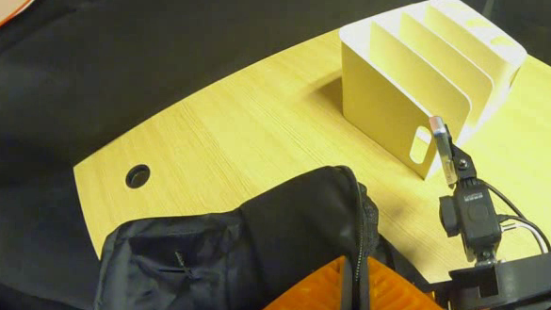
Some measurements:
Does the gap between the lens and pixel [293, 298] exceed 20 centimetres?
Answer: no
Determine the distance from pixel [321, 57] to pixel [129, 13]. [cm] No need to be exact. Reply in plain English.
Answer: Roughly 47 centimetres in a straight line.
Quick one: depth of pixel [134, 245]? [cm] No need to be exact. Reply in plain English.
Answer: Pixel [134, 245] sits about 37 centimetres away.
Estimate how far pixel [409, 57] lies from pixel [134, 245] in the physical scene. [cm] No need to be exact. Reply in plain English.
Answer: It's about 52 centimetres.
